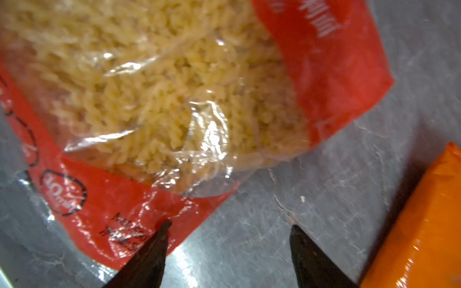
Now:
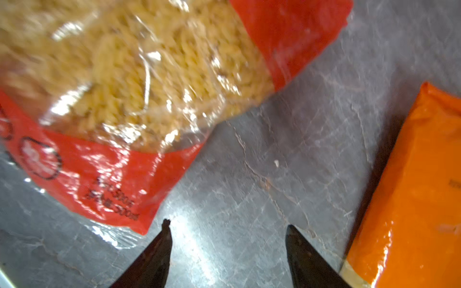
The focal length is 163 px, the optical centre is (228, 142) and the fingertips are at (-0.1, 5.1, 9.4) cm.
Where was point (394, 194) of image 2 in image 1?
[411, 243]
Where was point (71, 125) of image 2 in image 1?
[105, 159]
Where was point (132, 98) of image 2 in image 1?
[171, 141]
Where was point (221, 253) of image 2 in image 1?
[240, 283]
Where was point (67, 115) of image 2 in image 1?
[104, 150]
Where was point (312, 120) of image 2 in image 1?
[340, 161]
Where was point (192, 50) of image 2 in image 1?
[240, 103]
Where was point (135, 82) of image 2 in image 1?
[177, 126]
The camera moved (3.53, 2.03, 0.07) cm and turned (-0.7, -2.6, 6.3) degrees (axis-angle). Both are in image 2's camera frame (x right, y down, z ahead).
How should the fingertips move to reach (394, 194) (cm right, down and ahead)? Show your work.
Same point in image 1: (411, 243)
Lens distortion: small
Corrected for the turn = (411, 243) rotated by (0.7, 2.6, -6.3) degrees = (438, 224)
Disparity in x = 438 − 394 = 44 px
Pixels from centre = 438 − 228 = 210 px
Depth = (focal length × move right − pixels from centre × move ahead) / disparity = (163 × 3.53 − 210 × 0.07) / 44 = (575.39 − 14.7) / 44 = 560.69 / 44 = 12.7 cm
Right of the camera ≈ 13.0 cm
Down from the camera ≈ 3.8 cm
Offset = (right, down, depth) − fingertips = (13.0, 3.8, 12.7) − (-0.1, 5.1, 9.4) = (13.1, -1.3, 3.3) cm
Would the fingertips close on that exact spot? no
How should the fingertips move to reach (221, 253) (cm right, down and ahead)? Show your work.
Same point in image 1: (240, 283)
Lens distortion: small
Corrected for the turn = (240, 283) rotated by (0.7, 2.6, -6.3) degrees = (263, 278)
Disparity in x = 263 − 221 = 42 px
Pixels from centre = 263 − 228 = 35 px
Depth = (focal length × move right − pixels from centre × move ahead) / disparity = (163 × 3.53 − 35 × 0.07) / 42 = (575.39 − 2.45) / 42 = 572.94 / 42 = 13.6 cm
Right of the camera ≈ -0.6 cm
Down from the camera ≈ 8.7 cm
Offset = (right, down, depth) − fingertips = (-0.6, 8.7, 13.6) − (-0.1, 5.1, 9.4) = (-0.5, 3.6, 4.2) cm
Would the fingertips close on that exact spot? no
